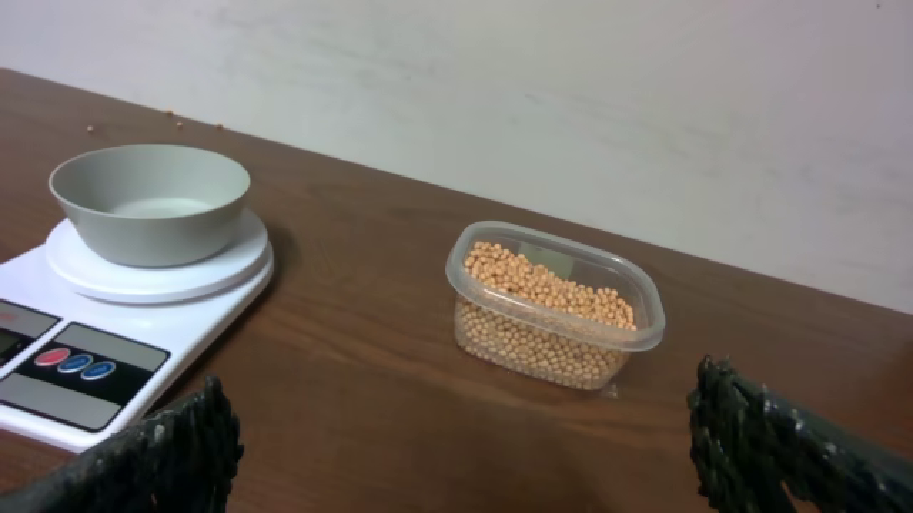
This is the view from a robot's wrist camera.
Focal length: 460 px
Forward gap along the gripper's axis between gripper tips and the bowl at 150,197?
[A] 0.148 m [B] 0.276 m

[B] 0.276 m

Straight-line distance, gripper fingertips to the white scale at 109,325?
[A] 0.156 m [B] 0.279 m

[B] 0.279 m

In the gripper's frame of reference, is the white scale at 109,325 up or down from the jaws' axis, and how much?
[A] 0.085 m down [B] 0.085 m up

[A] 0.085 m down

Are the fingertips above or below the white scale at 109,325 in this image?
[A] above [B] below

[B] below

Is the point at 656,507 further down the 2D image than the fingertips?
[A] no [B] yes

[B] yes

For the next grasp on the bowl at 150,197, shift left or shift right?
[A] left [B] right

[A] left

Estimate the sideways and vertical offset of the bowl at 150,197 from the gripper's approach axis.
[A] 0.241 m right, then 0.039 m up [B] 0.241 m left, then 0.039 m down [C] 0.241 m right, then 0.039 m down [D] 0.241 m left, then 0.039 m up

[B] 0.241 m left, then 0.039 m down

